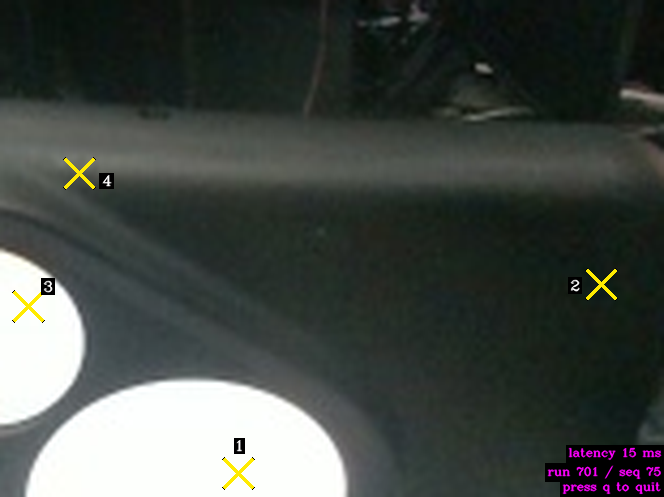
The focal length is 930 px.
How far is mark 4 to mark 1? 0.030 m
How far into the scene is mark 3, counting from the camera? 0.070 m
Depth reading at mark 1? 0.079 m
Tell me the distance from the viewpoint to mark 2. 0.080 m
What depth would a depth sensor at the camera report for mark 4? 0.068 m
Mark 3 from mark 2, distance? 0.045 m
